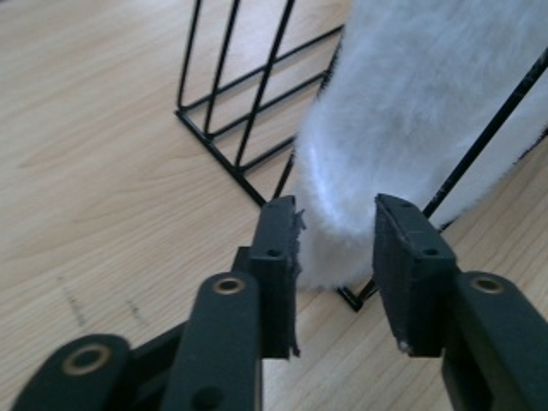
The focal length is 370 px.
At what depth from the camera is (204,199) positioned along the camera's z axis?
0.20 m

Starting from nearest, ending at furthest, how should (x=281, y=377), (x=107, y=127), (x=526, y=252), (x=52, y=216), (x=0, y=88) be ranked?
(x=281, y=377)
(x=526, y=252)
(x=52, y=216)
(x=107, y=127)
(x=0, y=88)

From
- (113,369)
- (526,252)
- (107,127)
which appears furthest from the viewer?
(107,127)

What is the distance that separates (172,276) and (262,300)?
0.11 m

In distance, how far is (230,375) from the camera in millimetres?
52

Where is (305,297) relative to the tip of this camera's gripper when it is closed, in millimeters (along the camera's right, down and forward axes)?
(-2, 35, 60)

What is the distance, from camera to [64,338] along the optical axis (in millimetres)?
169

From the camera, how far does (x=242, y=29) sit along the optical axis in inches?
11.12

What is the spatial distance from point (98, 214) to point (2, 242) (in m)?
0.05

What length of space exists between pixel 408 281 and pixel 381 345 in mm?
97

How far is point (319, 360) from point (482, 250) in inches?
3.85

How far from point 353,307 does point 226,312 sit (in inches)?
4.50

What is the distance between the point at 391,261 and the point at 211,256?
0.12 metres

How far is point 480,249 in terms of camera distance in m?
0.18

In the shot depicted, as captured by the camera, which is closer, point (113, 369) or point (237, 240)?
point (113, 369)

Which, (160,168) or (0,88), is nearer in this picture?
(160,168)

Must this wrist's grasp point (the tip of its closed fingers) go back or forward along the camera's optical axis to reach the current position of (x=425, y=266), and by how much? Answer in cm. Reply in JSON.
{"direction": "back", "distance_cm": 4.0}

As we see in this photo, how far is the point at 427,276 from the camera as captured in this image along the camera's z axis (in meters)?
0.07

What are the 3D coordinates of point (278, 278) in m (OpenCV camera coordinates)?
(0.001, 0.015, 0.076)

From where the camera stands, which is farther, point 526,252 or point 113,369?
point 526,252

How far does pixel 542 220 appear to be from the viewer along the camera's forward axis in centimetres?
18.6

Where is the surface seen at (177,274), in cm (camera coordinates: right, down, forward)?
(-4.6, 3.3, 18.1)

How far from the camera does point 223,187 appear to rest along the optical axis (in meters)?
0.21

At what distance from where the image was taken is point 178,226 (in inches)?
7.68

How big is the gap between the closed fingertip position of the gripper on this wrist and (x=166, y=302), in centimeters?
9.8

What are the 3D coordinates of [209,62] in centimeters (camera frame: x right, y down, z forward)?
(-4.5, -10.0, 26.4)

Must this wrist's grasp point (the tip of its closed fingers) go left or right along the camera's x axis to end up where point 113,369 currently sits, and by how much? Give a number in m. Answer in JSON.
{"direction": "left", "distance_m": 0.041}
